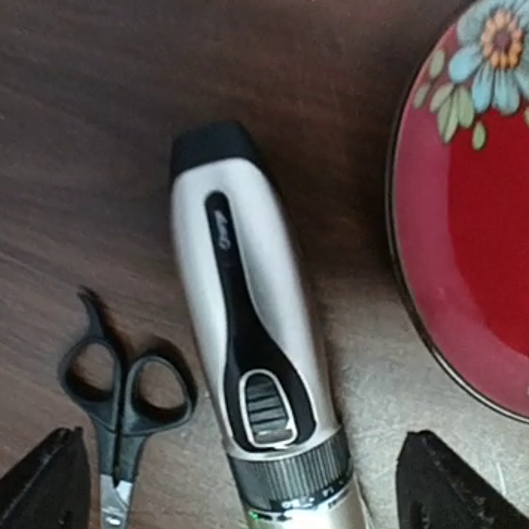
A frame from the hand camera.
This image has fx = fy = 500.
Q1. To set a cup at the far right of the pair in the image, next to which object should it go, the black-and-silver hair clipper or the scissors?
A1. The black-and-silver hair clipper

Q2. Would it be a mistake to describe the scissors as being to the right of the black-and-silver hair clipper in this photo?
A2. Yes

